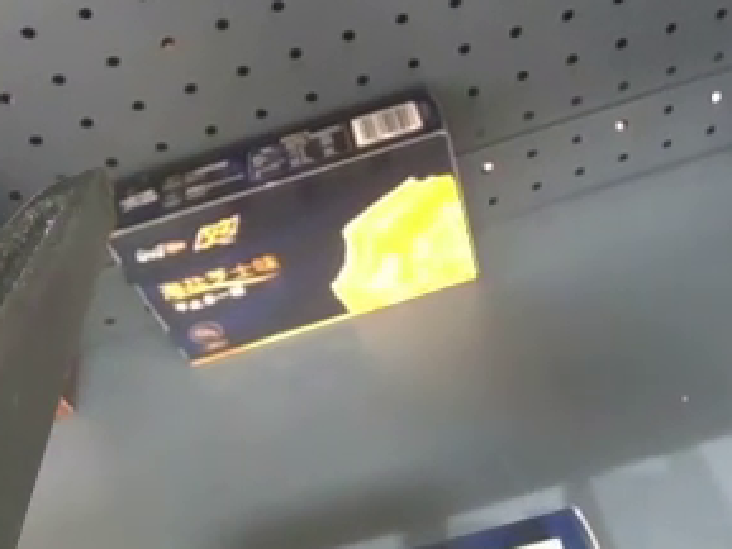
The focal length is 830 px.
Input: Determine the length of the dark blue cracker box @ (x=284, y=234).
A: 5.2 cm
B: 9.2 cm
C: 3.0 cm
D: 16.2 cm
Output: D
